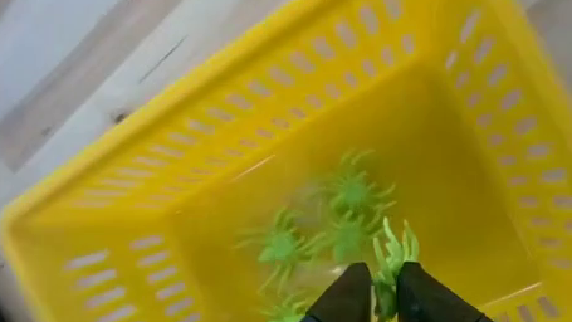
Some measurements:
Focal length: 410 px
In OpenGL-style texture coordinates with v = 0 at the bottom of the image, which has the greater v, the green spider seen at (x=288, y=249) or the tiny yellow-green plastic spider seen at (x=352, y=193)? The tiny yellow-green plastic spider.
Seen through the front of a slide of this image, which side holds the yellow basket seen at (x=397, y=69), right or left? Right.
